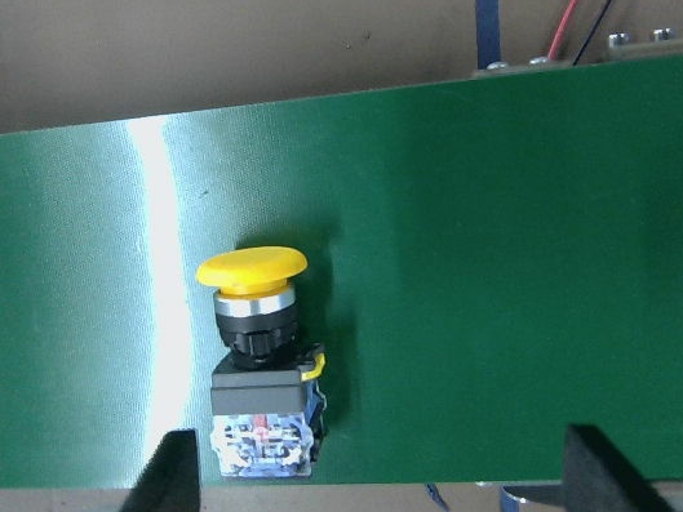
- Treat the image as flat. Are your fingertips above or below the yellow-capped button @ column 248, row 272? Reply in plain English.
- The fingertips appear below the yellow-capped button @ column 248, row 272 in the image.
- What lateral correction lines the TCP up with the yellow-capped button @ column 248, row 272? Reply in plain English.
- Roughly 41 mm to the left for the yellow-capped button @ column 248, row 272.
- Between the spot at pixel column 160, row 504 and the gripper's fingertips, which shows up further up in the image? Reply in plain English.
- In the image, the gripper's fingertips appear further up.
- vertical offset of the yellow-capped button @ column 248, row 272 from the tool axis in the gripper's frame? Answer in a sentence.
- Shift 36 mm up to line up.
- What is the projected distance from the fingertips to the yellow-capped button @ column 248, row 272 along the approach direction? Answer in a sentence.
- It's 50 mm.
